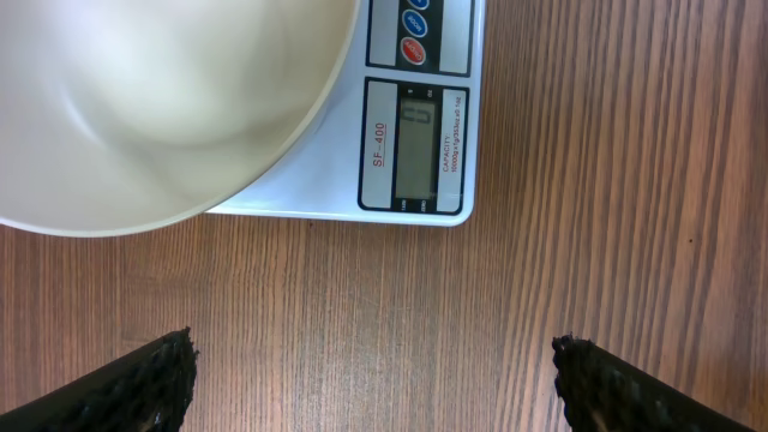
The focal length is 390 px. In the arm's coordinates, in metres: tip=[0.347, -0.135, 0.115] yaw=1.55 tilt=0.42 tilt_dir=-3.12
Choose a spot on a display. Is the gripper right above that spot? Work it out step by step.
Display: pixel (414, 187)
Where the gripper would land: (387, 269)
Error right in the image ~ 0.014 m
Error up in the image ~ 0.045 m
Image right, in the arm's axes = (cos(yaw), sin(yaw)) = (cos(1.55), sin(1.55)) = (0.021, 1.000)
Image up, in the arm's axes = (-sin(yaw), cos(yaw)) = (-1.000, 0.021)
Move = error right * image right + error up * image up = 0.014 * (0.021, 1.000) + 0.045 * (-1.000, 0.021) = (-0.045, 0.015) m
Target = tip + move = (0.347, -0.135) + (-0.045, 0.015) = (0.302, -0.120) m
Distance to move = sqrt((-0.045)**2 + 0.015**2) = 0.047 m
Lined up (within 0.02 m)? 0.047 >= 0.02, so no
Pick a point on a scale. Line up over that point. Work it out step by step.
Scale: pixel (377, 167)
Where the gripper would land: (387, 269)
Error right in the image ~ -0.005 m
Error up in the image ~ 0.056 m
Image right, in the arm's axes = (cos(yaw), sin(yaw)) = (cos(1.55), sin(1.55)) = (0.021, 1.000)
Image up, in the arm's axes = (-sin(yaw), cos(yaw)) = (-1.000, 0.021)
Move = error right * image right + error up * image up = -0.005 * (0.021, 1.000) + 0.056 * (-1.000, 0.021) = (-0.056, -0.004) m
Target = tip + move = (0.347, -0.135) + (-0.056, -0.004) = (0.291, -0.139) m
Distance to move = sqrt((-0.056)**2 + (-0.004)**2) = 0.056 m
Lined up before moving (within 0.02 m)? 0.056 >= 0.02, so no
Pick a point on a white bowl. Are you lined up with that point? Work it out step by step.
White bowl: pixel (163, 91)
Where the gripper would land: (387, 269)
Error right in the image ~ -0.103 m
Error up in the image ~ 0.088 m
Image right, in the arm's axes = (cos(yaw), sin(yaw)) = (cos(1.55), sin(1.55)) = (0.021, 1.000)
Image up, in the arm's axes = (-sin(yaw), cos(yaw)) = (-1.000, 0.021)
Move = error right * image right + error up * image up = -0.103 * (0.021, 1.000) + 0.088 * (-1.000, 0.021) = (-0.090, -0.101) m
Target = tip + move = (0.347, -0.135) + (-0.090, -0.101) = (0.257, -0.236) m
Distance to move = sqrt((-0.090)**2 + (-0.101)**2) = 0.135 m
Lined up (within 0.02 m)? 0.135 >= 0.02, so no
